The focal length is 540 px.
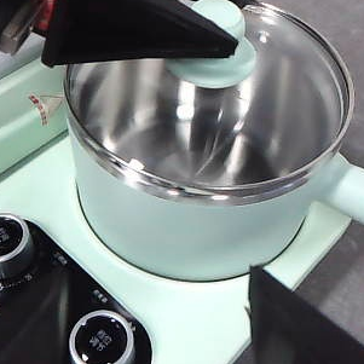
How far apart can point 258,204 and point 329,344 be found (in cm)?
18.4

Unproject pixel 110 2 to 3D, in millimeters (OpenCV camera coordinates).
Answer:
(-30, -76, 227)

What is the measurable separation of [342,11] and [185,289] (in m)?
0.407

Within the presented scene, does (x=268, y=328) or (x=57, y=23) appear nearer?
(x=268, y=328)

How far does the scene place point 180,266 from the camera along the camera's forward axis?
0.313m

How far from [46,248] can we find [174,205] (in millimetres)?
102

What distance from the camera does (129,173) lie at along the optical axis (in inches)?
10.40

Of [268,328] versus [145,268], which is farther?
[145,268]

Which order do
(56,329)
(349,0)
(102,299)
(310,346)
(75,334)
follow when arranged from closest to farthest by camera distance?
(310,346) → (56,329) → (75,334) → (102,299) → (349,0)

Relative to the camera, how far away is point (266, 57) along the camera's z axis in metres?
0.329

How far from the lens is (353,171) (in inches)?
11.84

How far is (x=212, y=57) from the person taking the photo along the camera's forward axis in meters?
0.262

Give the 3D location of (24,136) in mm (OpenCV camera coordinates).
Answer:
(-104, -30, 354)

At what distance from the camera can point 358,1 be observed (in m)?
0.608

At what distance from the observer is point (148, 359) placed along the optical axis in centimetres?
29.4

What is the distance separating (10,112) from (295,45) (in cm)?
18.3

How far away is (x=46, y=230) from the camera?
33.8cm

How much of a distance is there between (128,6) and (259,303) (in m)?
0.160

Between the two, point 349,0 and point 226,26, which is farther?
point 349,0

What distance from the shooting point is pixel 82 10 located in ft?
0.751

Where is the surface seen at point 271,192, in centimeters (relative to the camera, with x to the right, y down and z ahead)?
(4.3, 0.5, 26.8)

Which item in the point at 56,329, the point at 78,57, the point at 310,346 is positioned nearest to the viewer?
the point at 310,346
